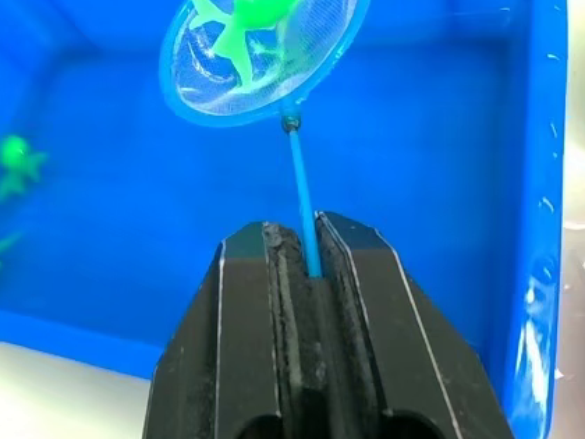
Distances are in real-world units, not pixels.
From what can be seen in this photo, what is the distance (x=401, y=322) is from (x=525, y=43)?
0.549 feet

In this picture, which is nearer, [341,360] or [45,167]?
[341,360]

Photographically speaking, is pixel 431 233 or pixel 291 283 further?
pixel 431 233

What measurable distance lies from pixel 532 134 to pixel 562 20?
0.152ft

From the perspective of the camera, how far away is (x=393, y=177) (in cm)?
23.7

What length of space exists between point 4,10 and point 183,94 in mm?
195

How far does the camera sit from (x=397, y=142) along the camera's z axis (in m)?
0.24

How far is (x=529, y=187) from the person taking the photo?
0.16 metres

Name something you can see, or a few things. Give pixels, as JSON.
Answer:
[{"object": "single net", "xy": [262, 29]}]

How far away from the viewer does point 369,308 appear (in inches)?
2.60

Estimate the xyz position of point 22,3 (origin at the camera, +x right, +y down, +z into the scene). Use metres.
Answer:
(-0.157, -0.126, 0.298)

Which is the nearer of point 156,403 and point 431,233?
point 156,403

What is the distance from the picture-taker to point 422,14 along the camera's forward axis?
0.25m

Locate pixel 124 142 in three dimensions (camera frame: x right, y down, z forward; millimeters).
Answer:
(-93, -42, 295)

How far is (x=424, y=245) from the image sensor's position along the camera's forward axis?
224 millimetres

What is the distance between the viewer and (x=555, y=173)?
0.16 m

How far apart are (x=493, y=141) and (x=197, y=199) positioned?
0.14m

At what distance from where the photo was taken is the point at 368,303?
0.07 metres
